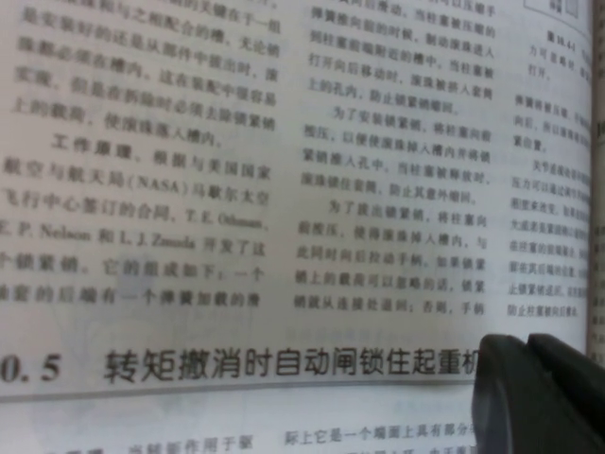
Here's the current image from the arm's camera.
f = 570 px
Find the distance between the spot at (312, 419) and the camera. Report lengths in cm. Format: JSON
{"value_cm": 11.9}
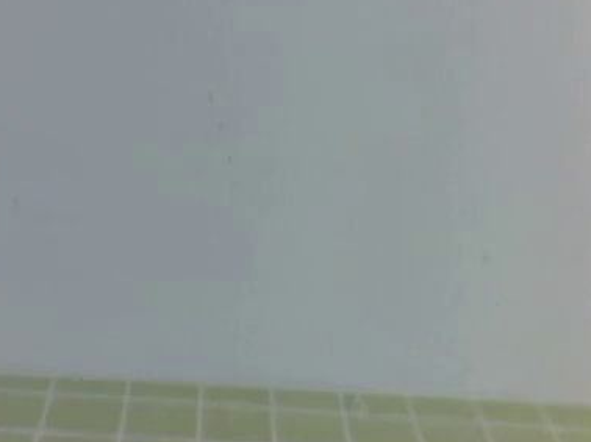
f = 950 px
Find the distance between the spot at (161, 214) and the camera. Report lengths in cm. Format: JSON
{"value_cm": 59.3}
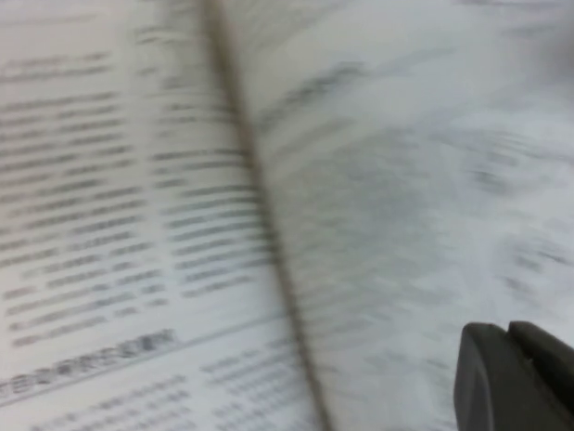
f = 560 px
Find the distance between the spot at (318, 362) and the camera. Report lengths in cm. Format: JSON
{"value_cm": 21.9}
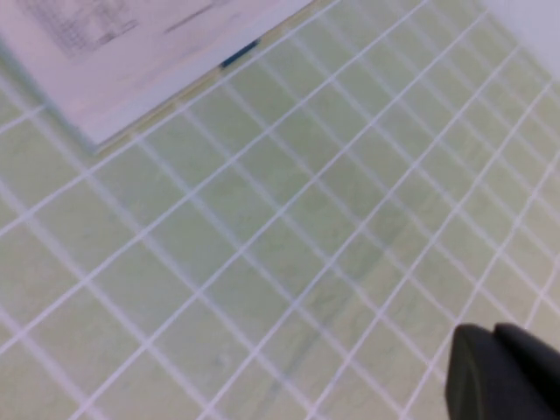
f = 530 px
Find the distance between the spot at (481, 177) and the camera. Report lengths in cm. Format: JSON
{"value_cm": 44.9}
